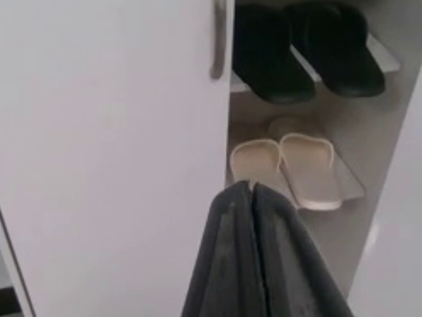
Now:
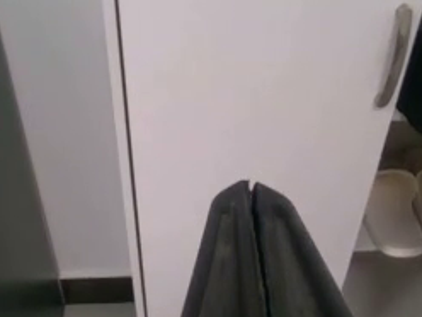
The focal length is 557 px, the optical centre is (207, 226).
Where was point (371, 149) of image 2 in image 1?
[215, 120]
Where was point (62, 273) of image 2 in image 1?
out of view
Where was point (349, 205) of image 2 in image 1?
[209, 176]
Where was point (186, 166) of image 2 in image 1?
[40, 159]
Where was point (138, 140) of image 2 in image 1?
out of view
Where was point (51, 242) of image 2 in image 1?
out of view
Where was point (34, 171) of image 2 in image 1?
out of view
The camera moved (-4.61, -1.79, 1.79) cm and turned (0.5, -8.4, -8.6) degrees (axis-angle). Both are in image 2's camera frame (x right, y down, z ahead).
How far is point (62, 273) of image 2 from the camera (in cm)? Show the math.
Same point in image 1: out of view, so can't triangulate
Depth by eye ≈ 94.6 cm
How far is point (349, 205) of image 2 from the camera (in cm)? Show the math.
Same point in image 1: (209, 176)
Lens distortion: small
Without the rotation = (209, 176) rotated by (-0.5, 8.4, 8.6) degrees = (298, 187)
Shift in x = 298 − 349 = -51 px
Pixels from centre = 298 − 207 = 91 px
Depth = (focal length × move right − pixels from centre × move ahead) ÷ shift = (557 × (-4.61) − 91 × 1.79) ÷ (-51) = (-2567.77 − 162.89) ÷ (-51) = -2730.66 ÷ (-51) = 53.5 cm
